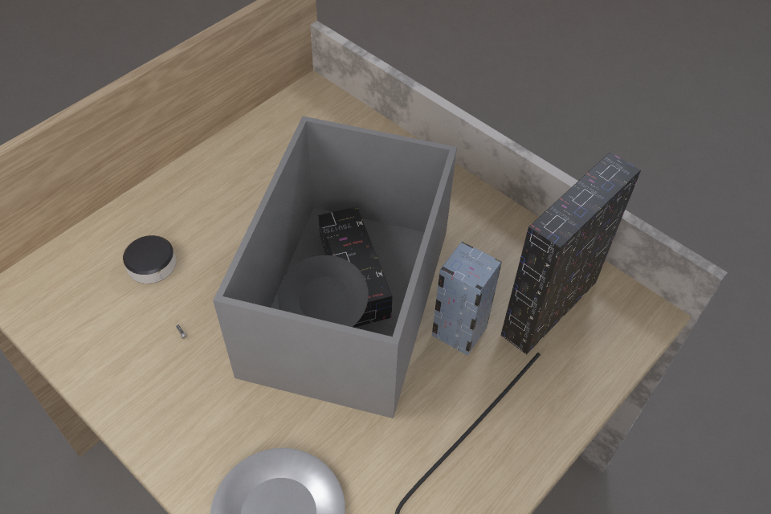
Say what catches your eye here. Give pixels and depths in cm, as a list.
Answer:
- can [149,259]: 133.7 cm
- plate [324,290]: 125.7 cm

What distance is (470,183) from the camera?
1504 mm

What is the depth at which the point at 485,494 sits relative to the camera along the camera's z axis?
1.136 m

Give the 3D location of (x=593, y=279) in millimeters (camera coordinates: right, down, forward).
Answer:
(352, 37, 1330)

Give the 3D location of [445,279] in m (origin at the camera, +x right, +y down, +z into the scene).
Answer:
(0.088, 0.033, 1.158)

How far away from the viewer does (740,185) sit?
2.432 metres

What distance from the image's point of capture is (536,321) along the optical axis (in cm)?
119.9

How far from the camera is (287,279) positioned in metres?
1.254

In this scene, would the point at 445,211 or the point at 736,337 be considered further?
the point at 736,337

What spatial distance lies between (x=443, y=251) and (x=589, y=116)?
1412 millimetres

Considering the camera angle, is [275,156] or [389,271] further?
[275,156]

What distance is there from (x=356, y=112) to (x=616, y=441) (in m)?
0.913

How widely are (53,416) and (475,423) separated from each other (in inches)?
39.19

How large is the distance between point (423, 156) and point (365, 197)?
16.4 centimetres

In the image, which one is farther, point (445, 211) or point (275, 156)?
point (275, 156)

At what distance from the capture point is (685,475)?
1861 mm

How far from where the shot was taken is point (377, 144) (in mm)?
1283

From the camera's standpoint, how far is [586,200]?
3.620 ft
